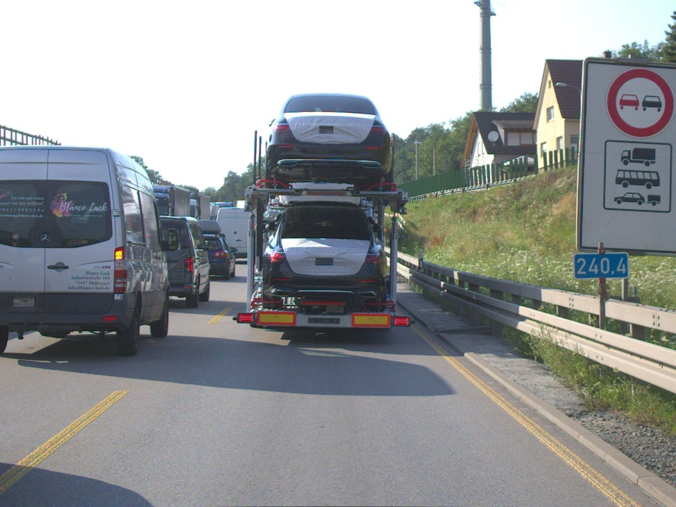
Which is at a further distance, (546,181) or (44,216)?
(546,181)

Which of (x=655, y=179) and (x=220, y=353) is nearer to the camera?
(x=655, y=179)

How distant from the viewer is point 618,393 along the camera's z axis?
13.1 meters

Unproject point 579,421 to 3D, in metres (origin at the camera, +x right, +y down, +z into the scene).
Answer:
(1.98, 1.36, 11.85)

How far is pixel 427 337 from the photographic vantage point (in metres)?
23.1

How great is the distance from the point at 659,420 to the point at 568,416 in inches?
29.7

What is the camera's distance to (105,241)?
17.3 meters

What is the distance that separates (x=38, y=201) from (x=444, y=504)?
994 cm

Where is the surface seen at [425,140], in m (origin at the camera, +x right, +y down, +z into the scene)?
(1.24, -1.59, 20.57)

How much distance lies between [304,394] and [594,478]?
5.35 metres

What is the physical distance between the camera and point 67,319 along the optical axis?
1715 centimetres

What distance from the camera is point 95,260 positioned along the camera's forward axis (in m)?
17.1

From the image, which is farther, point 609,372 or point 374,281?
point 374,281

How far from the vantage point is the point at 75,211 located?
17155 mm

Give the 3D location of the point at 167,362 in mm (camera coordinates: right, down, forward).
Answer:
(-2094, 1333, 17748)

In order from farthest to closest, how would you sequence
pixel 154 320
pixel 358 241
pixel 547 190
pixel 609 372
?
pixel 547 190 → pixel 358 241 → pixel 154 320 → pixel 609 372

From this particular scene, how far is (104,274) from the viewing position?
1716 centimetres

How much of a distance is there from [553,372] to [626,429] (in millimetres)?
4706

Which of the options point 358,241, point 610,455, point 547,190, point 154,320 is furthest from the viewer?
point 547,190

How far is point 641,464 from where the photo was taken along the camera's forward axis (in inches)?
393

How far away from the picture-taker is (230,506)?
825 centimetres

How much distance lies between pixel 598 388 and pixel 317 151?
7.98 m

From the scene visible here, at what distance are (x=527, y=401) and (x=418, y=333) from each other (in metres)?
10.4
